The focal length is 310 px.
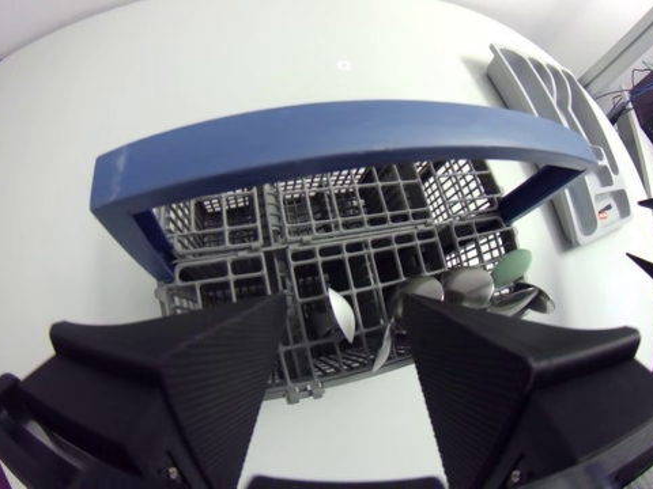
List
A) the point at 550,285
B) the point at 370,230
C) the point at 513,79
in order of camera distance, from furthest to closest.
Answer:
1. the point at 513,79
2. the point at 550,285
3. the point at 370,230

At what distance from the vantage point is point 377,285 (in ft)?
0.513

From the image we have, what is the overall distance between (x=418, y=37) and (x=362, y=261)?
0.461 meters

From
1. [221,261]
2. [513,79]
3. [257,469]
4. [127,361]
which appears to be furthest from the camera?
[513,79]

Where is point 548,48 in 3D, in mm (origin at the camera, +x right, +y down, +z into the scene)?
(758, -662, 686)

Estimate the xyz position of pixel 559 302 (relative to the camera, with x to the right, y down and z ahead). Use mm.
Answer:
(311, 85, 323)

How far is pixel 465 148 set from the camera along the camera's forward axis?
0.073 meters

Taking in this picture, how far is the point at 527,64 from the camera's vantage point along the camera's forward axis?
39.3 centimetres

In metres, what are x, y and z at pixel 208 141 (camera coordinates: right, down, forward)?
(-0.027, -0.023, 0.063)

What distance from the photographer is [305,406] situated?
0.243 m

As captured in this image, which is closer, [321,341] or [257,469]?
[321,341]

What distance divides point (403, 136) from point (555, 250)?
41.2 centimetres

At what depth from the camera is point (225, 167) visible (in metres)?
0.062

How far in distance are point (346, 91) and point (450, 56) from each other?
0.240 m

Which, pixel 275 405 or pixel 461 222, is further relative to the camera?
pixel 275 405

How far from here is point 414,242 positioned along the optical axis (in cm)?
17.0

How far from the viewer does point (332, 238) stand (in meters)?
0.163

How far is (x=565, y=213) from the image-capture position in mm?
336

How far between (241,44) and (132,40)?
18.3cm

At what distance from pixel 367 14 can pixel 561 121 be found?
0.377m

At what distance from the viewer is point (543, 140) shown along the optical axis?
83 mm

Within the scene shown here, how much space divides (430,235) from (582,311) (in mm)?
364

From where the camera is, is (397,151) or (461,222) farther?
(461,222)
